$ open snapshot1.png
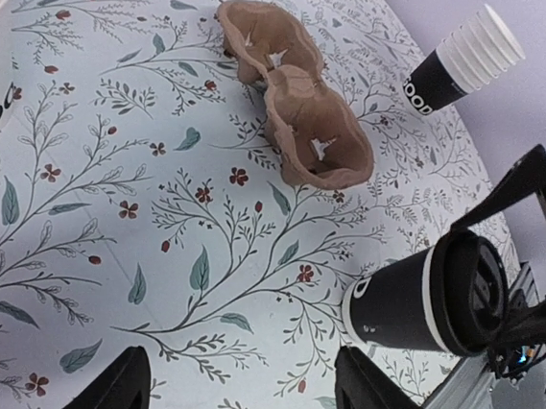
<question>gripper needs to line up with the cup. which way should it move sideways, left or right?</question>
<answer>right</answer>
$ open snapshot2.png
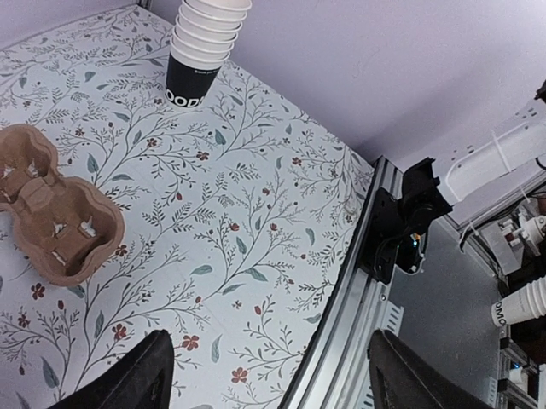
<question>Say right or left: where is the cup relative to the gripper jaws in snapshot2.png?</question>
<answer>left</answer>
